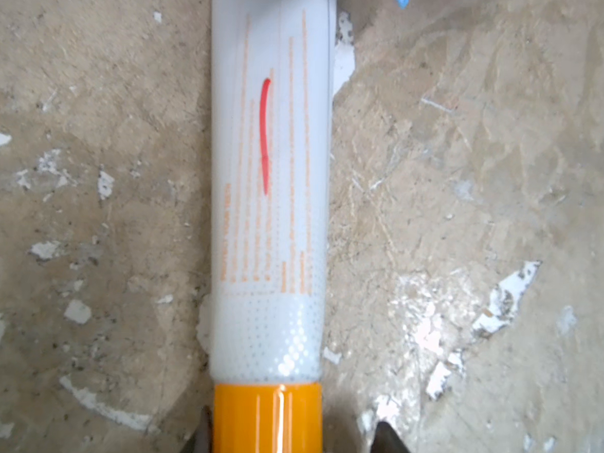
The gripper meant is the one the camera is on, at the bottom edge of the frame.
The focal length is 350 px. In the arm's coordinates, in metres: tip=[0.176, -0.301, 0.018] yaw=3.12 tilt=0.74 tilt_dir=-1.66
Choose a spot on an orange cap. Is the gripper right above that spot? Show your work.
Orange cap: pixel (269, 417)
Where the gripper would land: (299, 444)
Error right in the picture ≈ -0.008 m
Error up in the picture ≈ 0.008 m
Picture right, in the arm's axes = (cos(yaw), sin(yaw)) = (cos(3.12), sin(3.12)) = (-1.000, 0.022)
Picture up, in the arm's axes = (-sin(yaw), cos(yaw)) = (-0.022, -1.000)
Move = error right * picture right + error up * picture up = -0.008 * (-1.000, 0.022) + 0.008 * (-0.022, -1.000) = (0.008, -0.008) m
Target = tip + move = (0.176, -0.301) + (0.008, -0.008) = (0.184, -0.309) m
Distance to move = sqrt(0.008^2 + (-0.008)^2) = 0.011 m
Lined up (within 0.02 m)? 0.011 < 0.02, so yes
